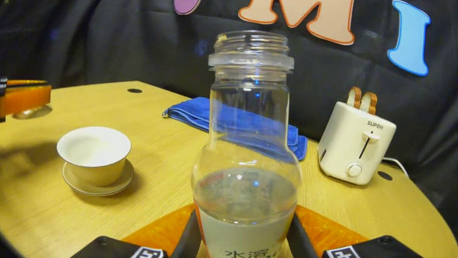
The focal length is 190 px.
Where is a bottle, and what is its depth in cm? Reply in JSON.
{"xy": [247, 172], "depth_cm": 8.8}
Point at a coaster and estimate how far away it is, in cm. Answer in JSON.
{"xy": [100, 191], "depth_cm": 15.4}
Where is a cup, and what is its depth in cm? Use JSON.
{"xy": [95, 146], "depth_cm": 18.8}
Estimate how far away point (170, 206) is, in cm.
19.1
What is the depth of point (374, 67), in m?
0.462
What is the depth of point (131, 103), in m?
0.498
